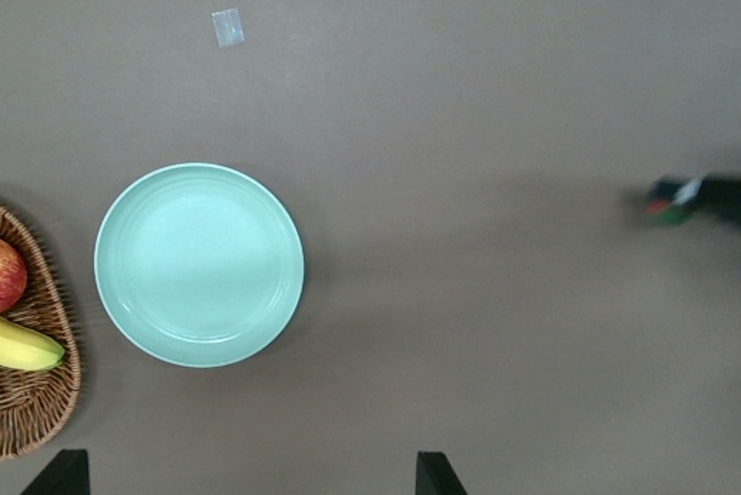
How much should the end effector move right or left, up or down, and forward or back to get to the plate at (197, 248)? Left by 8.0 cm, then up by 3.5 cm, then forward by 37.8 cm
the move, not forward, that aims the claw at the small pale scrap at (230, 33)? Left by 4.5 cm, then up by 23.3 cm
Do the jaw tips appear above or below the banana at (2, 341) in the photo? Below
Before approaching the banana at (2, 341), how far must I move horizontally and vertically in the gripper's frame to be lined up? Left by 25.7 cm, then down by 4.9 cm
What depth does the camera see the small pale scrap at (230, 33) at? 50.3 cm
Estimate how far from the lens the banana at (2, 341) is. 51.0 cm
